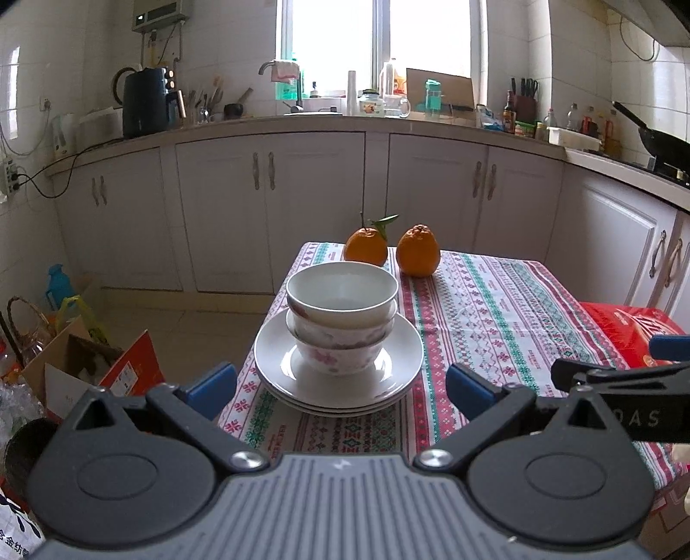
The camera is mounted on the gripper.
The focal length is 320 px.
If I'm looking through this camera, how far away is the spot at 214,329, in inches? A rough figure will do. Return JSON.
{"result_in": 53}
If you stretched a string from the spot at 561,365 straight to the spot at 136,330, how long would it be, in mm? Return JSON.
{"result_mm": 1578}
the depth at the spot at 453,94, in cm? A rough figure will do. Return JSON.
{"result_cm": 131}
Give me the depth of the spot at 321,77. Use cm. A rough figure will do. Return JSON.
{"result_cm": 141}
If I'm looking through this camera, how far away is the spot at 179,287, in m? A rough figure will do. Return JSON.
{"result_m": 1.39}
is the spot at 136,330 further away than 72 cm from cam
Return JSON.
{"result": true}
